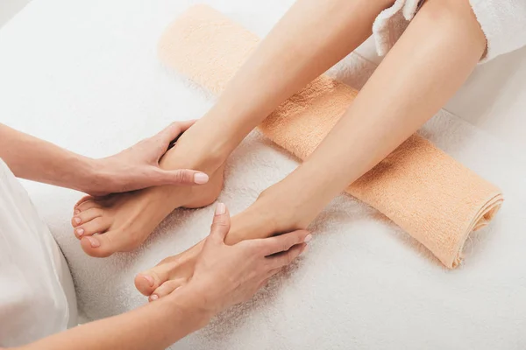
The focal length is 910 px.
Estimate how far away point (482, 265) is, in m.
1.104
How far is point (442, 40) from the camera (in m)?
1.096
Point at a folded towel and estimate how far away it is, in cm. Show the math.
Location: (315, 113)
Endpoints: (170, 26), (478, 228)
Size in pixels = sqrt((478 - 170)^2 + (228 - 26)^2) = 368 px
True size ≈ 47.0 cm
Depth = focal length * true size / size in pixels = 910 * 47.0 / 368 = 116.2 cm
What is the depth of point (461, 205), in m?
1.093
